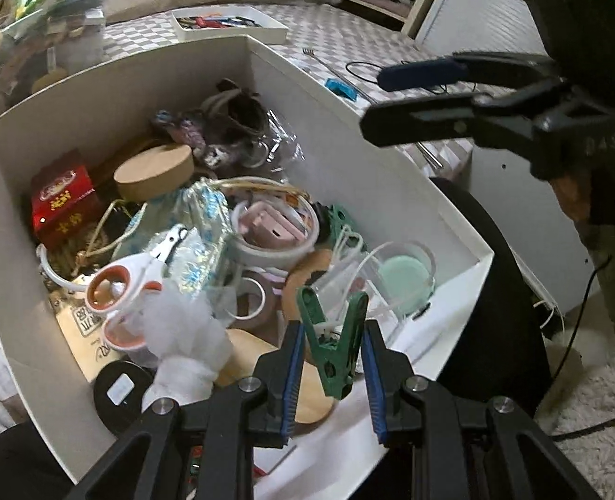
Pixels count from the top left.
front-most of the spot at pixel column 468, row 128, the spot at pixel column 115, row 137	the spot at pixel column 468, row 128
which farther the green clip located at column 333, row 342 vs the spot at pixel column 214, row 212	the spot at pixel column 214, row 212
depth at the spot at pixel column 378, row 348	9.6 cm
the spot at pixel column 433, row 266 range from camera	22.6 cm
